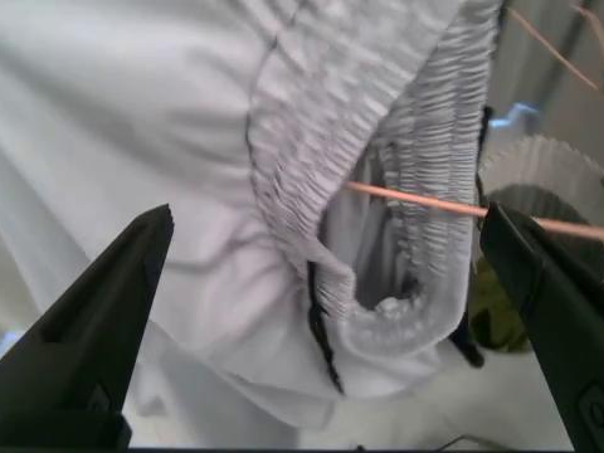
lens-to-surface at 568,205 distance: 1.09 metres.
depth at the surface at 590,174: 0.98 metres.
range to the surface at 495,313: 0.83 metres.
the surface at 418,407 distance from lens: 1.10 metres.
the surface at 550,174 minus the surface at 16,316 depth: -0.20 metres.
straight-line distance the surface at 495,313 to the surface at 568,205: 0.47 metres.
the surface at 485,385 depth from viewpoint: 1.11 metres.
